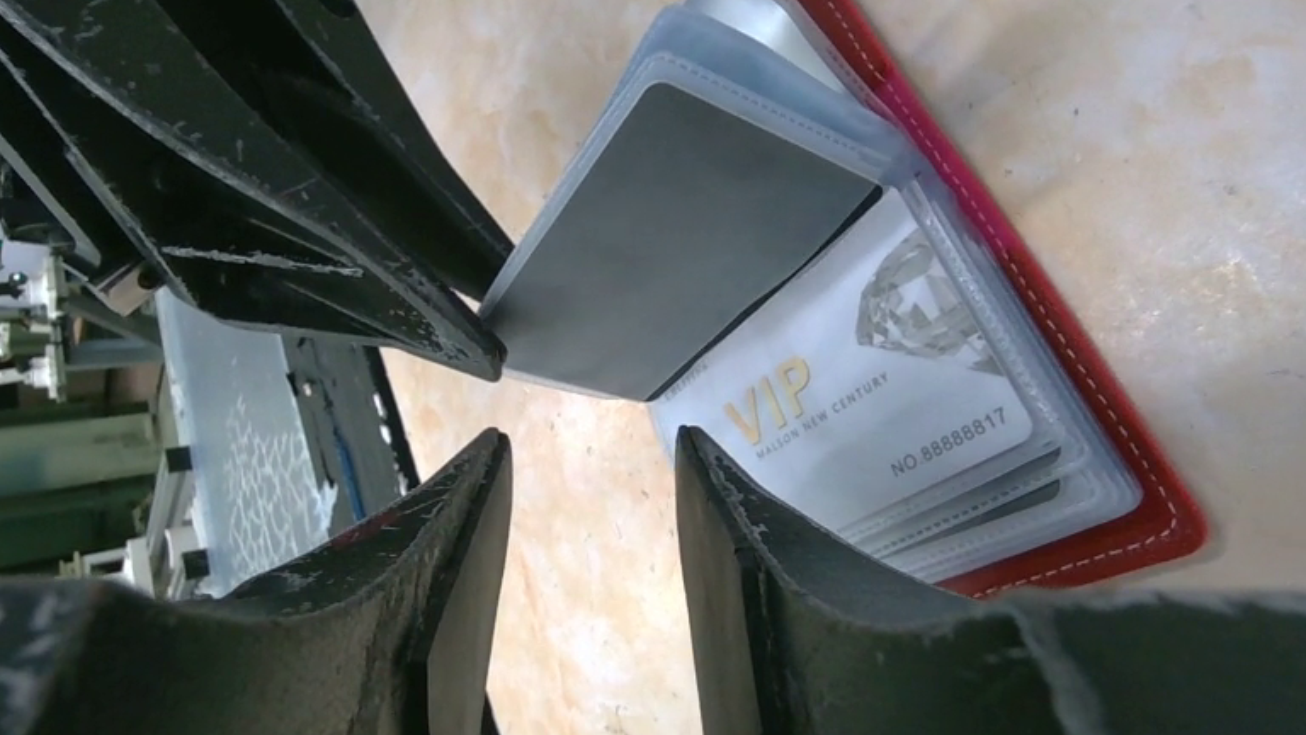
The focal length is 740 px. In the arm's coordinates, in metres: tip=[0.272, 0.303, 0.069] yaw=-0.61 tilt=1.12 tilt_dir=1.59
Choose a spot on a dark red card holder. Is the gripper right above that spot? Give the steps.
Dark red card holder: pixel (1160, 531)
Spot straight below the gripper: (725, 422)
Gap right in the image: about 0.084 m
Gap up in the image: about -0.008 m
Image right, in the arm's axes = (cos(yaw), sin(yaw)) = (cos(-0.61), sin(-0.61)) = (0.820, -0.573)
Image up, in the arm's axes = (-sin(yaw), cos(yaw)) = (0.573, 0.820)
Move = gap right * image right + gap up * image up = 0.084 * (0.820, -0.573) + (-0.008) * (0.573, 0.820) = (0.064, -0.055) m
Target = tip + move = (0.272, 0.303) + (0.064, -0.055) = (0.336, 0.248) m
Distance to move = sqrt(0.064^2 + (-0.055)^2) = 0.084 m
Lined up (within 0.02 m)? 0.084 >= 0.02, so no
